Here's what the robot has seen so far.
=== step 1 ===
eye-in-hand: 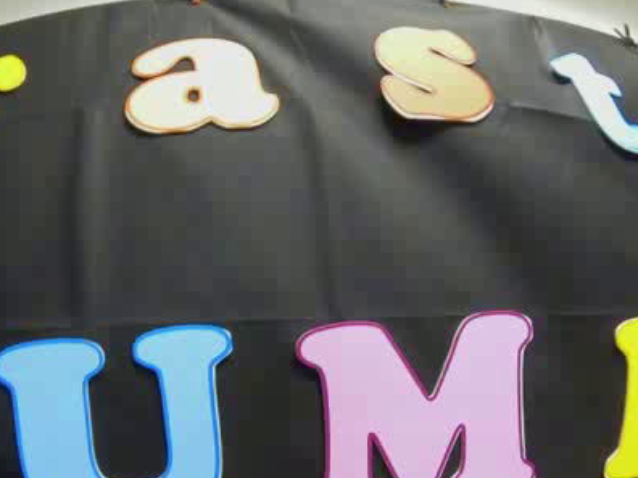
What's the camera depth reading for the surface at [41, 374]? 55.0 cm.
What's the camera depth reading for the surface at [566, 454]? 65.9 cm.
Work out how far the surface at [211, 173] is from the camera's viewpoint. 70.1 cm.
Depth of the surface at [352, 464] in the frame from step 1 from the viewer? 59.0 cm.
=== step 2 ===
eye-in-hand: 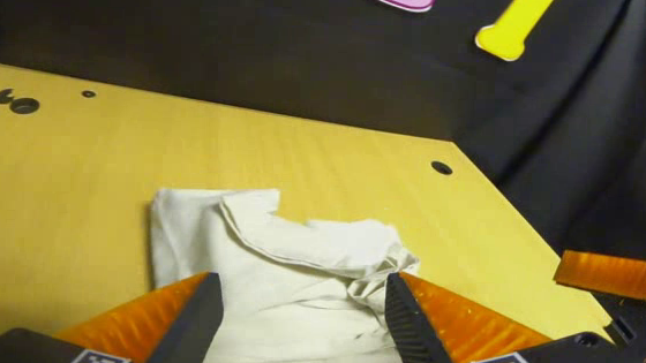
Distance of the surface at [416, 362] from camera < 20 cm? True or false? True.
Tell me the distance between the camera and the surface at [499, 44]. 64.4 cm.
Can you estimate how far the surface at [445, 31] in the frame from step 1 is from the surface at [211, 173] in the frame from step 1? 57.0 cm.
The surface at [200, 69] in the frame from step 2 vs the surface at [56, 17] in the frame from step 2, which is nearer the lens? The surface at [56, 17] in the frame from step 2.
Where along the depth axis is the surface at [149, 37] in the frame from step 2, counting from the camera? 50.2 cm.
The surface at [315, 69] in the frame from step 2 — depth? 64.0 cm.
